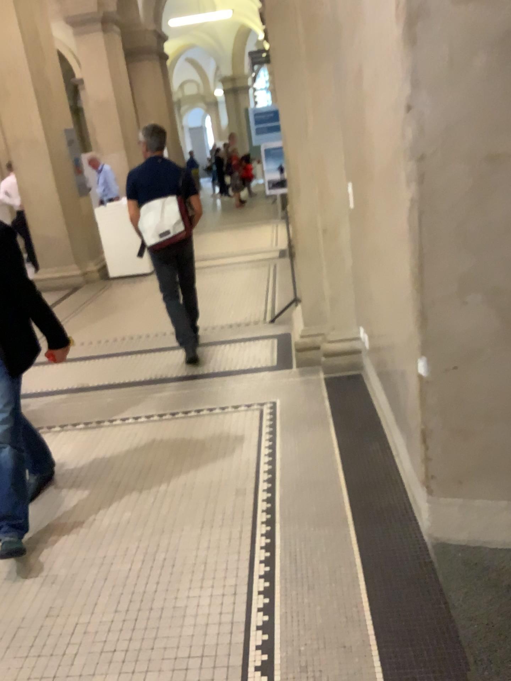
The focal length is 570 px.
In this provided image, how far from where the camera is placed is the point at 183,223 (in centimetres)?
434

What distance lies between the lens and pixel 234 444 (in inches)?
122

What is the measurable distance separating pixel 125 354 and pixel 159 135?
1761 mm

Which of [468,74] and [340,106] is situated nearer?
[468,74]

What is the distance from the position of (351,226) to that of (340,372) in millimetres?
978

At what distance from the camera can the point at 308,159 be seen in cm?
362

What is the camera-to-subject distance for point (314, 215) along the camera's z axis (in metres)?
3.77

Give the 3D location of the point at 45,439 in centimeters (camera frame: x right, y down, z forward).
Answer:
(-129, 61, 347)

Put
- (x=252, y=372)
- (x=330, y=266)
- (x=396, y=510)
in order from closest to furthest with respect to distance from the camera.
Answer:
(x=396, y=510) → (x=330, y=266) → (x=252, y=372)

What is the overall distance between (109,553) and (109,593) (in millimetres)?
236

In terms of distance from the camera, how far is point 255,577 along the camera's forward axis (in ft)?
7.00

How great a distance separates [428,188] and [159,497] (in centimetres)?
183

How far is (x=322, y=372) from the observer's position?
3910mm

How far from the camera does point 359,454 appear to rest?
2.82 m

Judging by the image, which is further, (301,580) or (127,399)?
(127,399)

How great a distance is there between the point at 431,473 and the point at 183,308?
2812 mm

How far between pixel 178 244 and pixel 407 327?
8.94 ft

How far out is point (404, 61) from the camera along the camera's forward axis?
1662 millimetres

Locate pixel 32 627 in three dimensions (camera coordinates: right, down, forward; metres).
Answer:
(-0.81, 1.04, 2.05)

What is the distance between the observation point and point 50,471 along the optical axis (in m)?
2.70

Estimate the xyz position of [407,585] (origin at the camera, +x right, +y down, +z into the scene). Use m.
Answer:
(0.52, 0.86, 1.98)

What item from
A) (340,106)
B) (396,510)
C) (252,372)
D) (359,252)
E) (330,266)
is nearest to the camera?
(396,510)

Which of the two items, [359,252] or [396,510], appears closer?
[396,510]
